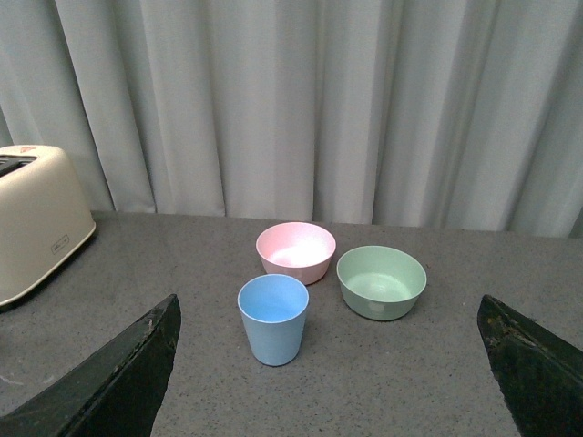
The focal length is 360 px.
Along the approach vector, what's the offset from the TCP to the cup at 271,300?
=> 0.256 metres
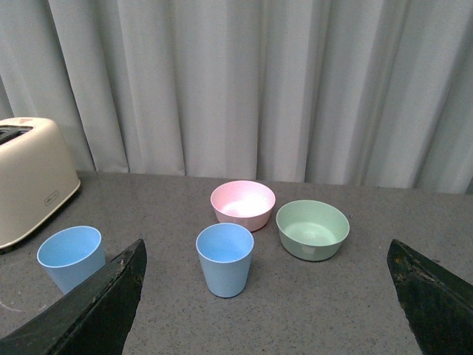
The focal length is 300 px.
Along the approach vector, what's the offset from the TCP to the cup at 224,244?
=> 0.254 metres
